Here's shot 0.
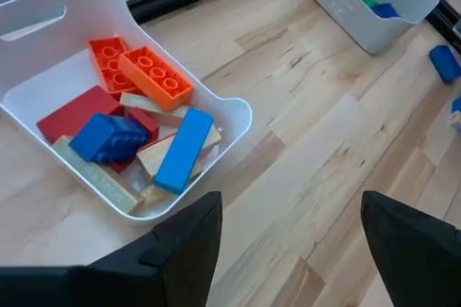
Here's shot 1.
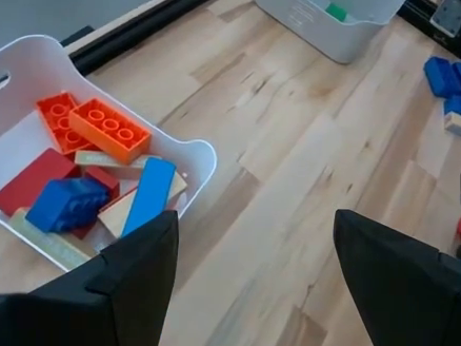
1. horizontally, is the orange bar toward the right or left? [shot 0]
Left.
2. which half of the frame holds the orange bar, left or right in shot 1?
Left.
